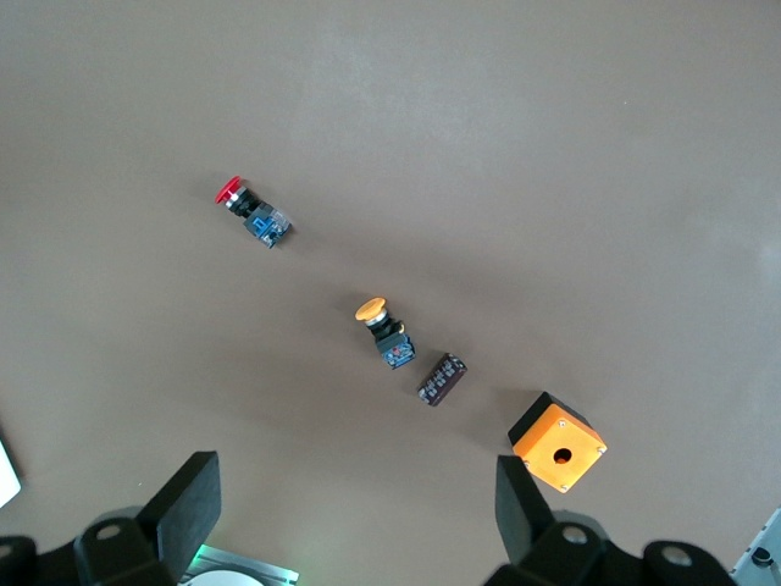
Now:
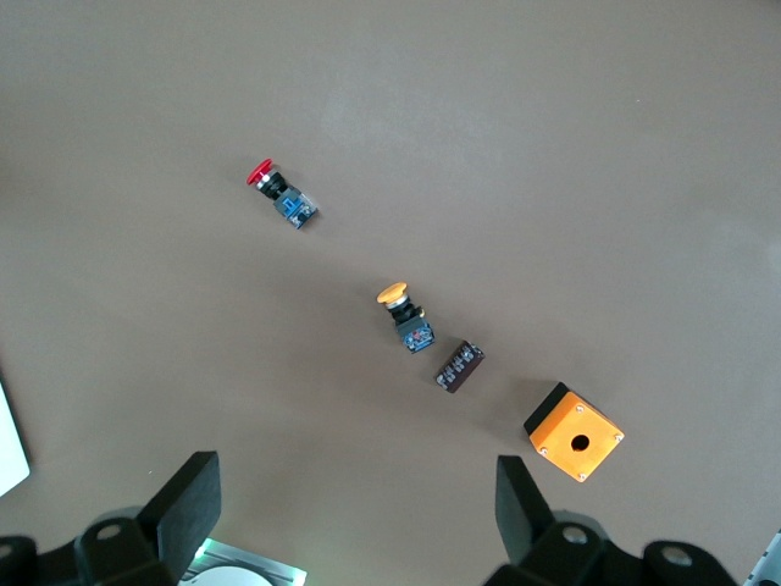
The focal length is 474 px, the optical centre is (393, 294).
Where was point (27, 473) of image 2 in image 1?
[18, 487]
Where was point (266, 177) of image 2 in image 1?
[235, 196]
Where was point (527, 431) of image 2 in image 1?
[511, 441]
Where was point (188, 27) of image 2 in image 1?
[144, 35]
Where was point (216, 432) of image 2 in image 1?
[202, 446]
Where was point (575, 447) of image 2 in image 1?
[557, 460]
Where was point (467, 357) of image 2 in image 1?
[449, 371]
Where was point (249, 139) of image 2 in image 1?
[216, 154]
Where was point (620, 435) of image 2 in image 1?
[603, 447]
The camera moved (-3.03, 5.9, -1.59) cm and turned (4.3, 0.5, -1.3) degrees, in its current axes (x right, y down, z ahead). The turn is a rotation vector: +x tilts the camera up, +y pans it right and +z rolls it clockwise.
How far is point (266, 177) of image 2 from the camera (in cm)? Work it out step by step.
Same point in image 1: (235, 196)
Lens distortion: small
Corrected for the turn = (235, 196) rotated by (-4.3, -0.5, 1.3) degrees = (234, 229)
Parallax in y = 229 - 177 = 52 px
Pixels from centre = 229 - 294 = -65 px
Depth = (focal length × move down - pixels from centre × move ahead) / parallax = (474 × 5.9 - (-65) × (-1.59)) / 52 = (2796.6 - 103.35) / 52 = 2693.25 / 52 = 51.8 cm
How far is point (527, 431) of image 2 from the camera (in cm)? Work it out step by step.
Same point in image 1: (511, 441)
Lens distortion: small
Corrected for the turn = (511, 441) rotated by (-4.3, -0.5, 1.3) degrees = (506, 483)
Parallax in y = 483 - 431 = 52 px
Pixels from centre = 483 - 294 = 189 px
Depth = (focal length × move down - pixels from centre × move ahead) / parallax = (474 × 5.9 - 189 × (-1.59)) / 52 = (2796.6 - (-300.51)) / 52 = 3097.11 / 52 = 59.6 cm
